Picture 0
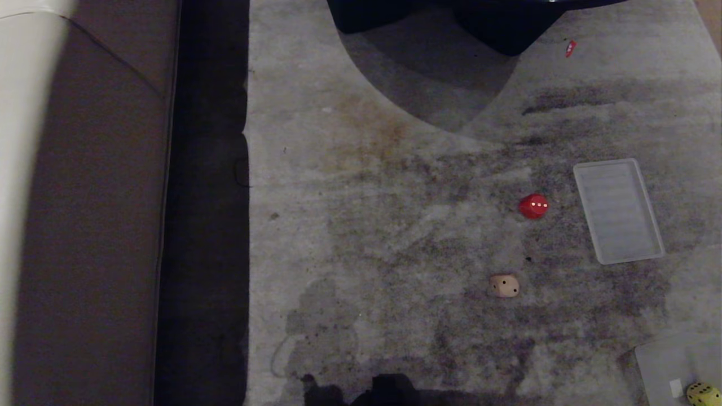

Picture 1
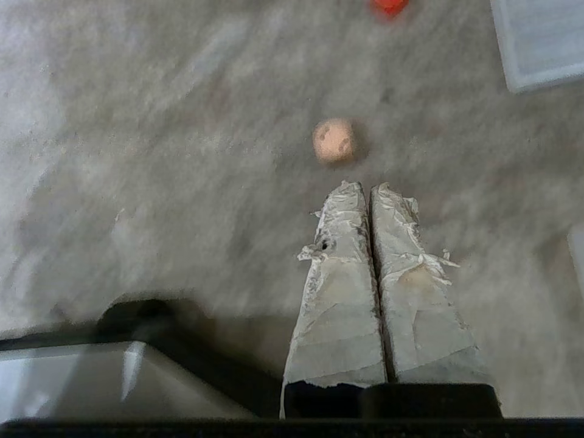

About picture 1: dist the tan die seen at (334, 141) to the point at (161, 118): 28.4cm
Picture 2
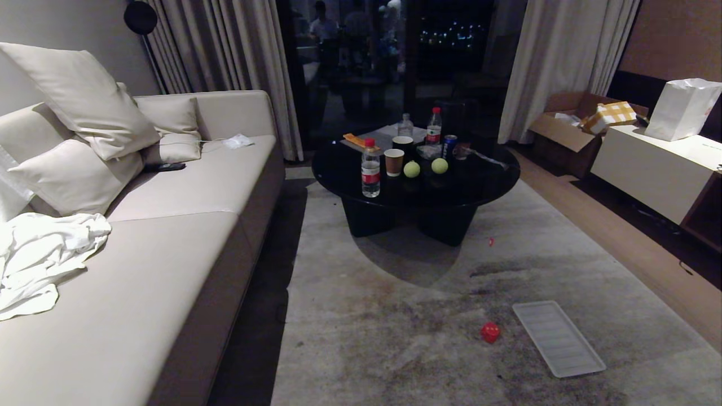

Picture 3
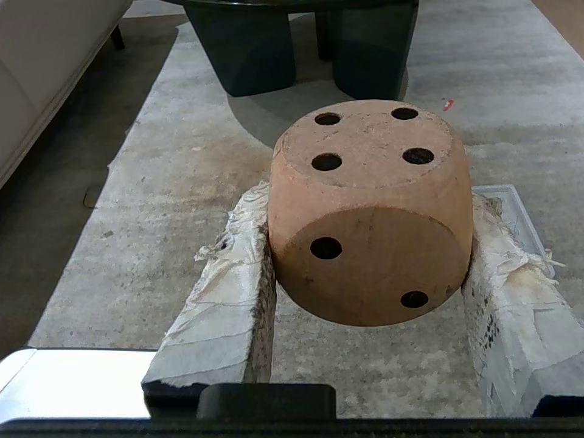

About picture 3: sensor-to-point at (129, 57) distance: 163.0cm
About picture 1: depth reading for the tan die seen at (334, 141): 53.7cm
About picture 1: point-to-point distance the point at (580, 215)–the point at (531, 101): 17.8cm
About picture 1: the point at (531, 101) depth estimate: 53.2cm
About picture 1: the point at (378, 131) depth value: 57.5cm
